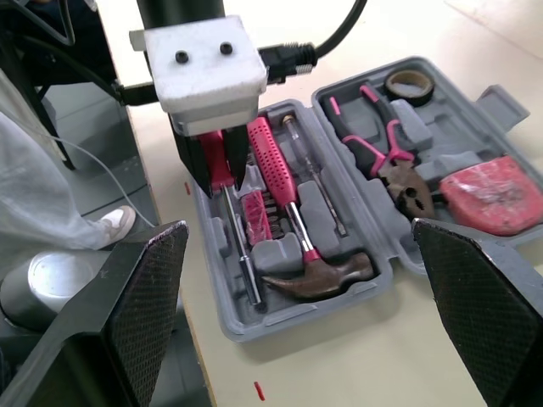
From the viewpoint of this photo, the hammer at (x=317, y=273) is 22.3 cm away.
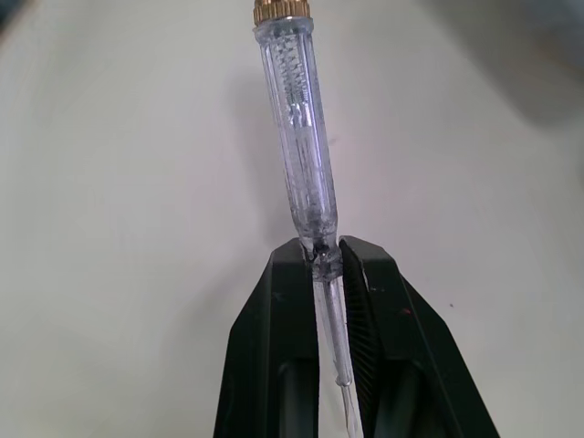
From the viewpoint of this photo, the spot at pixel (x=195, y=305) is 11.6 cm away.
